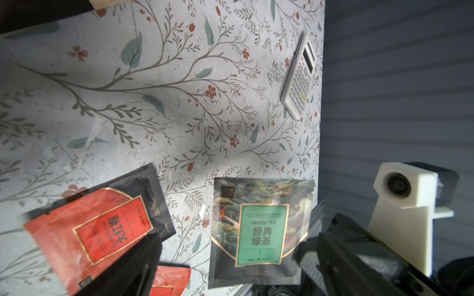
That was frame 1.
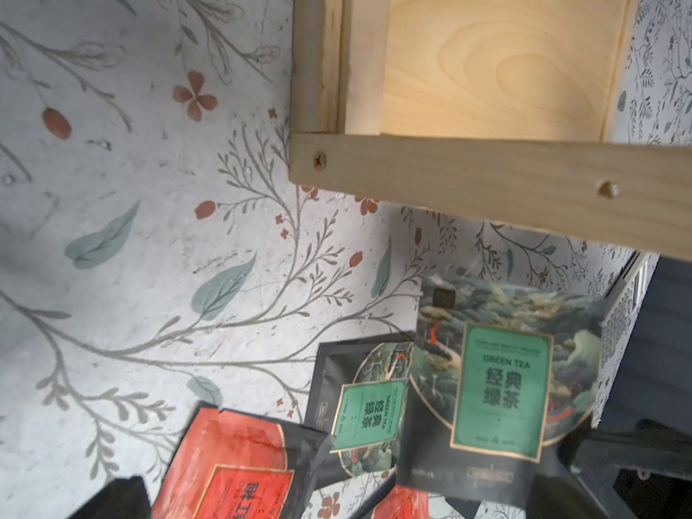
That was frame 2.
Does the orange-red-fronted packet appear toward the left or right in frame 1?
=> Left.
